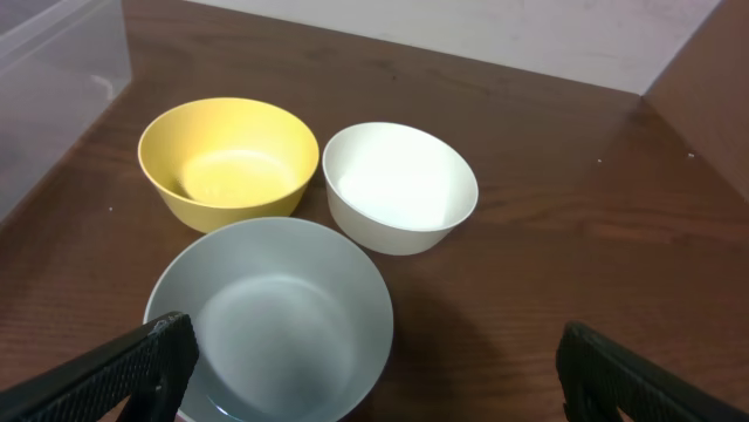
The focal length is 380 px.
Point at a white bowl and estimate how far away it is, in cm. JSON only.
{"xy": [400, 185], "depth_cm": 33.8}
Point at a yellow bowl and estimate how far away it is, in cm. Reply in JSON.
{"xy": [228, 158], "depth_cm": 31.6}
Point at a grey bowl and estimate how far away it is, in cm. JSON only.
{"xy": [275, 317], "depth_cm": 23.3}
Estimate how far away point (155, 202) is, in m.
0.276
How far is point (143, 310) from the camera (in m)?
0.220
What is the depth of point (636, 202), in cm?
40.4
